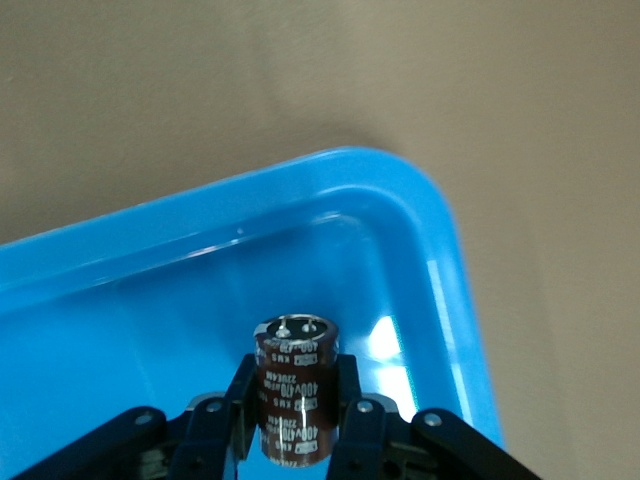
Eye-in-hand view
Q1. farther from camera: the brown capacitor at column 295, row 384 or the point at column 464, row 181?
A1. the point at column 464, row 181

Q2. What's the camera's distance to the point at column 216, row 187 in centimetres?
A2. approximately 12.3 cm

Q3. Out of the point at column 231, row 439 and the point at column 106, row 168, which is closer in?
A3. the point at column 231, row 439

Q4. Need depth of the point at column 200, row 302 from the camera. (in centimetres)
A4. approximately 15.9 cm

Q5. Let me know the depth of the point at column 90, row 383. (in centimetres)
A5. approximately 16.4 cm

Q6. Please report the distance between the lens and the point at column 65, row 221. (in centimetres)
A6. approximately 15.6 cm

